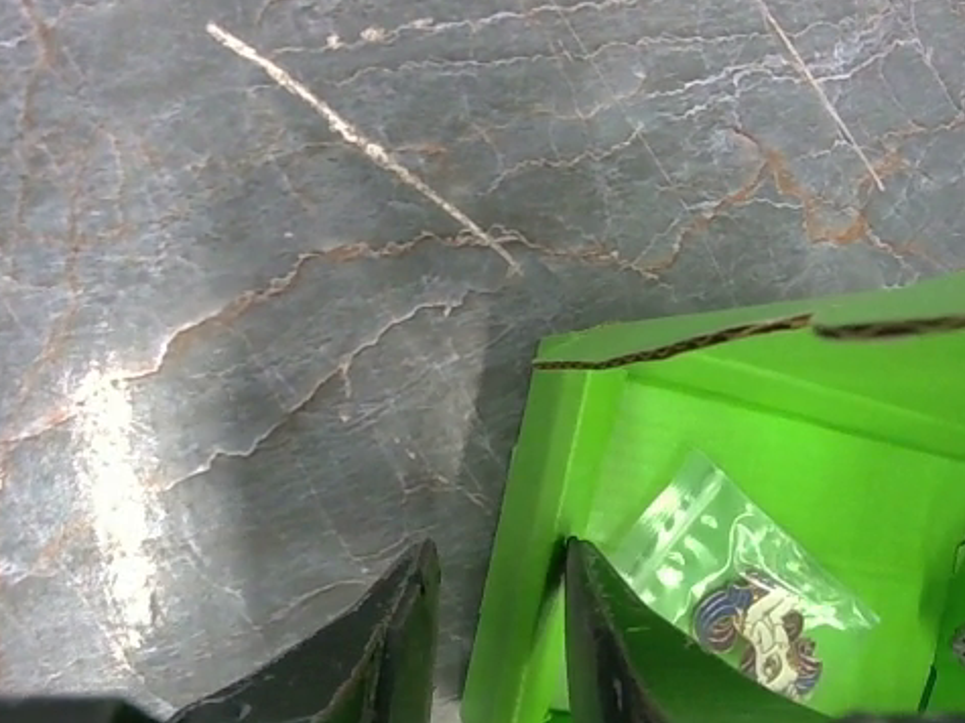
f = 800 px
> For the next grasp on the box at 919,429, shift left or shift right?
right
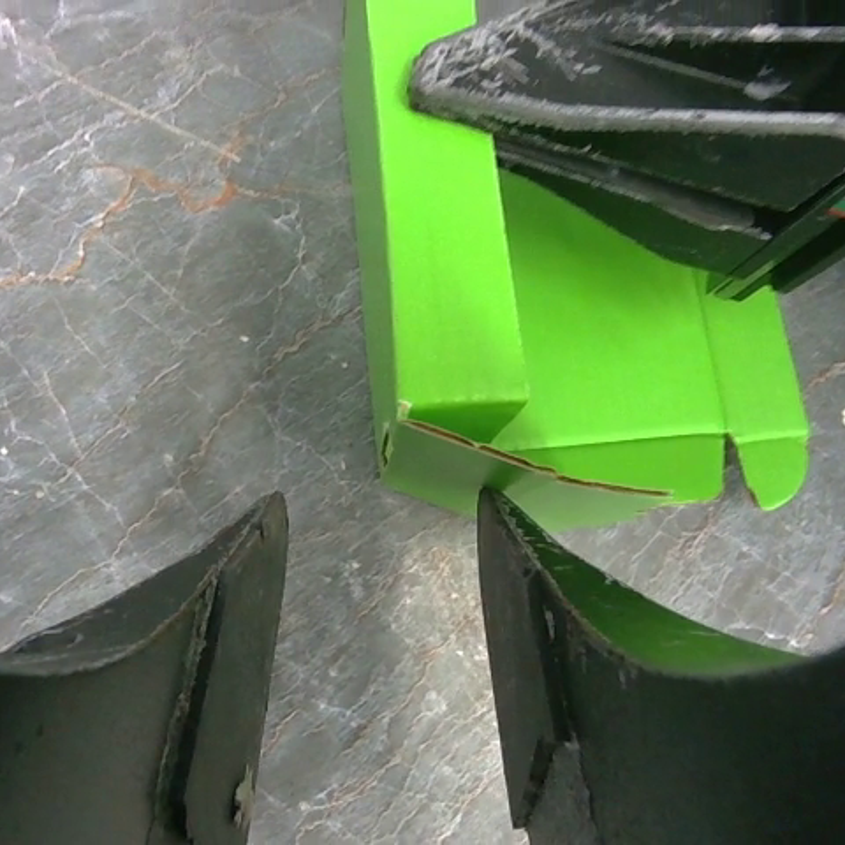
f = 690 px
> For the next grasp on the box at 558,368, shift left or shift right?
right
